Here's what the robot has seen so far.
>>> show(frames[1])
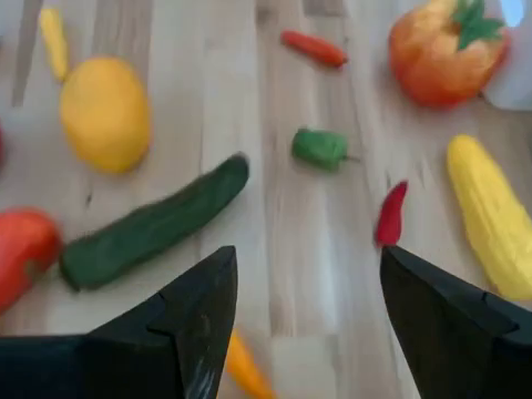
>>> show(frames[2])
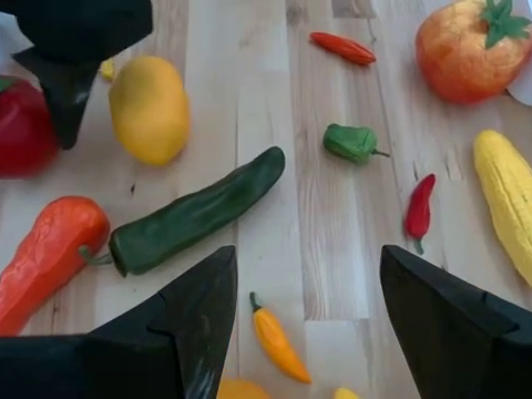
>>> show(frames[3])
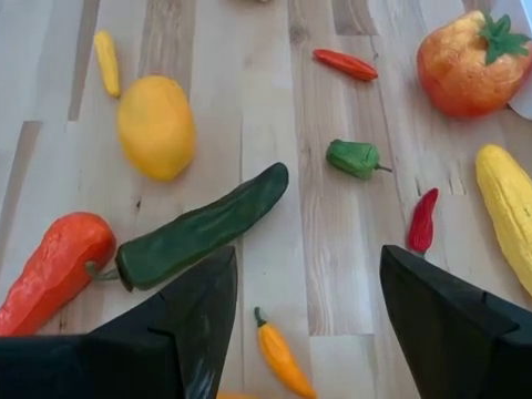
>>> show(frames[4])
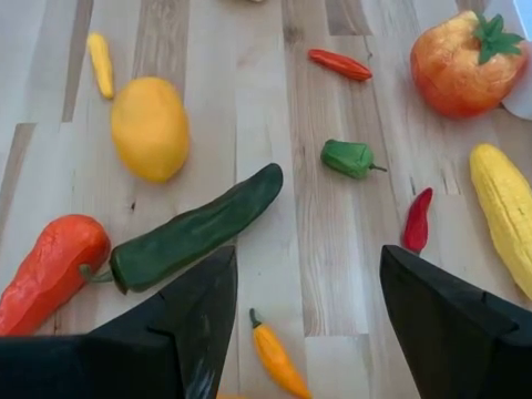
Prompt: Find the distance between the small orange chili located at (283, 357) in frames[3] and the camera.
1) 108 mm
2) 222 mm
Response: 2

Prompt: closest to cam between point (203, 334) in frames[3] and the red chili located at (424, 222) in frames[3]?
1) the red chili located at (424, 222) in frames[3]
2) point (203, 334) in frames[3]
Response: 2

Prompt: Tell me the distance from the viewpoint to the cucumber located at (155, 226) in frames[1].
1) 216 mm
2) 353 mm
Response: 1

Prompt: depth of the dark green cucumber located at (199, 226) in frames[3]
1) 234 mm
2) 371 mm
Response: 1

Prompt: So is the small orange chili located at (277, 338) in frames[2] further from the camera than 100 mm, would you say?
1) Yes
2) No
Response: 1

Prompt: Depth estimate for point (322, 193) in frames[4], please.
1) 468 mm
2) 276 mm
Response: 2

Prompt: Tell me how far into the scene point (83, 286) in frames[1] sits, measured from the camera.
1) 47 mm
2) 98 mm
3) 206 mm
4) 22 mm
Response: 3

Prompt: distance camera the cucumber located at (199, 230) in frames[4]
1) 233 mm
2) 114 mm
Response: 1

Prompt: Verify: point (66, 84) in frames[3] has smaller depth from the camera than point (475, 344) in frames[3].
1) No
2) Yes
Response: 1

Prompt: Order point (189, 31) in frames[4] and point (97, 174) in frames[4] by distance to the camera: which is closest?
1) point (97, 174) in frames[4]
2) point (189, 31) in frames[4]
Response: 1

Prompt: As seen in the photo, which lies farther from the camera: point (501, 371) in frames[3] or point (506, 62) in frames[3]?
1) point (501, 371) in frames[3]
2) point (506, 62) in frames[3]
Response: 2

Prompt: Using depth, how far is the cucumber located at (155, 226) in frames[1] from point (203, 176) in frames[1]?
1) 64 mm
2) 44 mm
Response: 2

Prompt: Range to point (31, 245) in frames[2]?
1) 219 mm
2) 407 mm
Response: 1

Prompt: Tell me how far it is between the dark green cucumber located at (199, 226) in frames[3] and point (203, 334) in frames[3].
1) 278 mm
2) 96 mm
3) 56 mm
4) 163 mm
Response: 4

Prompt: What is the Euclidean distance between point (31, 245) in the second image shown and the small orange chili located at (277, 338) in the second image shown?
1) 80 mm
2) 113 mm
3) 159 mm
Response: 3

